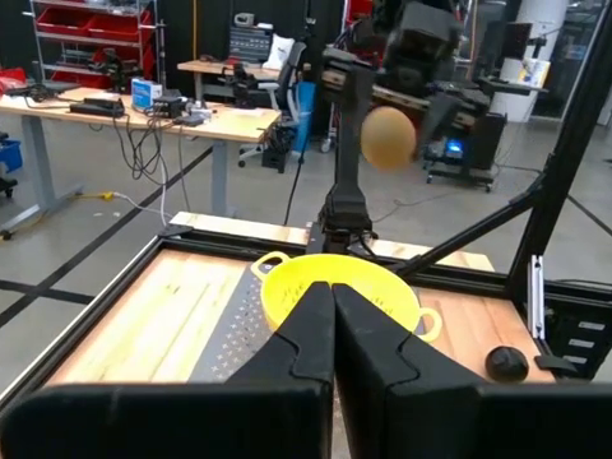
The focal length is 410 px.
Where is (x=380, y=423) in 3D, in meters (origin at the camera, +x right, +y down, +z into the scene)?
(0.012, 0.030, 0.064)

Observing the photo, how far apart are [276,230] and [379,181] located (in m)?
3.020

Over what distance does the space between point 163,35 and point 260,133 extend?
3.344 meters

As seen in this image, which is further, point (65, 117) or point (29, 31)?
point (29, 31)

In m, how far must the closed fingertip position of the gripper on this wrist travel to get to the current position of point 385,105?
0.390

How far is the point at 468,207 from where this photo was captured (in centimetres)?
354.6

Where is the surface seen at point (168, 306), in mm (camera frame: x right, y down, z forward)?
(-236, 133, 699)

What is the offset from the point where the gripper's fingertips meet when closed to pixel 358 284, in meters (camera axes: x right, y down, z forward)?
(0.052, 0.042, 0.351)

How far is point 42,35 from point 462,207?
470.8cm

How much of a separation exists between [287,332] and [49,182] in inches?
124.45

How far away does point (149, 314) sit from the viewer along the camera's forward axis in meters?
0.677

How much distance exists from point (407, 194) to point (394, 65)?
3.343 metres

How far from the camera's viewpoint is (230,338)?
42.7 centimetres

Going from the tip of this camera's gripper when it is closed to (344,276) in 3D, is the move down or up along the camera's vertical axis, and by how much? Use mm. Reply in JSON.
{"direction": "down", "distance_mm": 32}

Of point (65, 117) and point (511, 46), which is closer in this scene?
point (65, 117)

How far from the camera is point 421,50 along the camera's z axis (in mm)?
426

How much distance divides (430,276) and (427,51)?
533mm

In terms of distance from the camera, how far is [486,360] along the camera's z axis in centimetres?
63.3

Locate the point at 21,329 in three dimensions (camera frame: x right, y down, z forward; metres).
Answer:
(-1.242, 0.437, 1.742)

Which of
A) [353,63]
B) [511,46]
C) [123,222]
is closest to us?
[353,63]

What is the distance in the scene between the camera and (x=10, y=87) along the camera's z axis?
219.4 centimetres

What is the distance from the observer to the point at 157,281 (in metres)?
0.760

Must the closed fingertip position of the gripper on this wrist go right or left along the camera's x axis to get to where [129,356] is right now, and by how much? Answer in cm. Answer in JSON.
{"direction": "left", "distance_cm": 26.4}

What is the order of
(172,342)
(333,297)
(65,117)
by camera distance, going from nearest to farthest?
(333,297), (172,342), (65,117)

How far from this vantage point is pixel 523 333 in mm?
738

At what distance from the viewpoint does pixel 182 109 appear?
221.1 centimetres

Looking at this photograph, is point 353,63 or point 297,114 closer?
point 353,63
